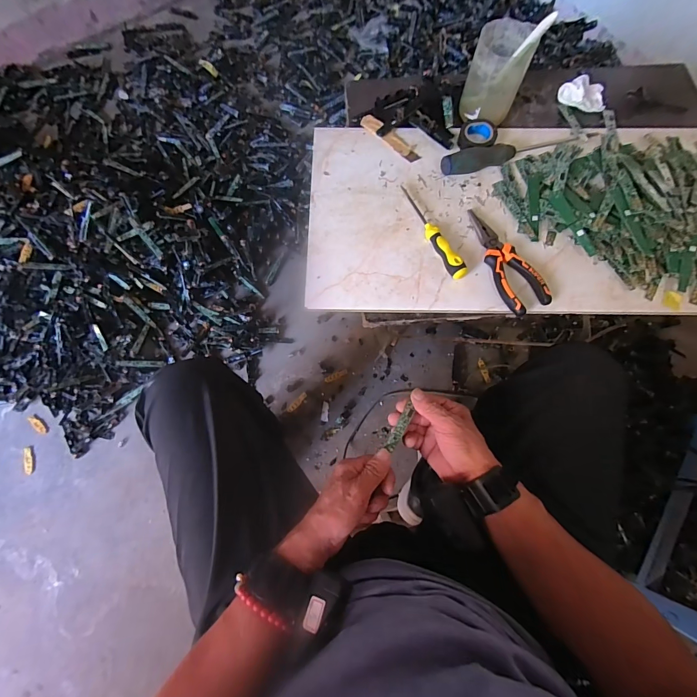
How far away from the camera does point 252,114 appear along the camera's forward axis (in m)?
1.02

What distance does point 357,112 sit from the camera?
0.53 meters

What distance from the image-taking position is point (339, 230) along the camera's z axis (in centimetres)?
46.6

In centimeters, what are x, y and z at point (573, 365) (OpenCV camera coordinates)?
(26.3, 2.0, 40.8)

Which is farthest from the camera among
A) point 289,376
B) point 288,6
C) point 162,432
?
point 288,6

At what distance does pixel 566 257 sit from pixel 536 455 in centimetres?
25.8

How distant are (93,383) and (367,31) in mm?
1296

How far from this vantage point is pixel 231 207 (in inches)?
34.66

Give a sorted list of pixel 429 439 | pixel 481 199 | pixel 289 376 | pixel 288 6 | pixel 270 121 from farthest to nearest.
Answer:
1. pixel 288 6
2. pixel 270 121
3. pixel 289 376
4. pixel 481 199
5. pixel 429 439

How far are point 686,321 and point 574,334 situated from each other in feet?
0.97

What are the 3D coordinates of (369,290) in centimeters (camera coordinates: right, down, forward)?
(2.7, -7.4, 44.5)

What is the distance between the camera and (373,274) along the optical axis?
0.45 metres

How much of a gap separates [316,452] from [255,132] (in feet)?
2.96

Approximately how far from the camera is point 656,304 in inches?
17.20

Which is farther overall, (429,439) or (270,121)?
(270,121)

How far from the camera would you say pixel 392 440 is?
0.40m

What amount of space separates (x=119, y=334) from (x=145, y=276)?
147mm

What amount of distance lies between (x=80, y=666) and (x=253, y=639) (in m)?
0.70

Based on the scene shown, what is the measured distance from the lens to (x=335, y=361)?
0.86m

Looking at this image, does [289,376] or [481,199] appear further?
[289,376]

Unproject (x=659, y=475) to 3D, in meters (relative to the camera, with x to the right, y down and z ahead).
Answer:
(0.603, 0.247, 0.678)

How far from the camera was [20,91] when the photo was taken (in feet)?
3.29
